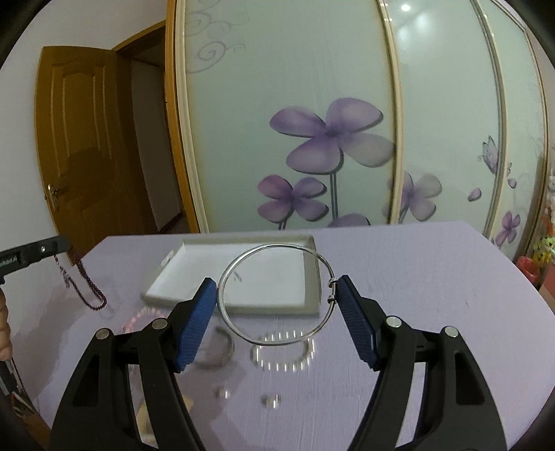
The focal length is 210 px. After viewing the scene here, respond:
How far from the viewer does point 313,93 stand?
643mm

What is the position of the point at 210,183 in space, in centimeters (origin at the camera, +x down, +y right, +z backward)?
(-16.6, -26.4, -81.1)

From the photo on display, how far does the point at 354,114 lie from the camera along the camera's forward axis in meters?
0.663

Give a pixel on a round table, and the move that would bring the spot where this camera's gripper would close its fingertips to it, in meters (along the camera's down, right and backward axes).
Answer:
(434, 278), offset (0.056, 0.273, -0.163)

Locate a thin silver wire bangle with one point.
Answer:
(243,258)

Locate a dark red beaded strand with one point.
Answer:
(90,283)

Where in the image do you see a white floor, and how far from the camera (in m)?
(243,278), 0.355 m

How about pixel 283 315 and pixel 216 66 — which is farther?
pixel 216 66

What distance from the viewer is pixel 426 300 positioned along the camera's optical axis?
254 millimetres

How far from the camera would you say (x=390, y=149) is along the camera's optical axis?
2.311ft

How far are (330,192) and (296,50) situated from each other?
0.559m

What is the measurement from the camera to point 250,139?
28.73 inches

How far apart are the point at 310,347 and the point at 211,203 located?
0.739 meters

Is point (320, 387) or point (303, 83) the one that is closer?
point (320, 387)

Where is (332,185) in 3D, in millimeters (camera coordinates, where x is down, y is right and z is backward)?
(-154, 210, -787)

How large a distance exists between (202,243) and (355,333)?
41.9cm

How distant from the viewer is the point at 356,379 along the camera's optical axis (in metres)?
0.174

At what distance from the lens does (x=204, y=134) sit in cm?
72.7

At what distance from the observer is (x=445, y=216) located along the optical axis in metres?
0.832

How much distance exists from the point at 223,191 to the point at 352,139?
532 millimetres

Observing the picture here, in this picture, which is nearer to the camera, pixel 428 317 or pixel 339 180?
pixel 428 317
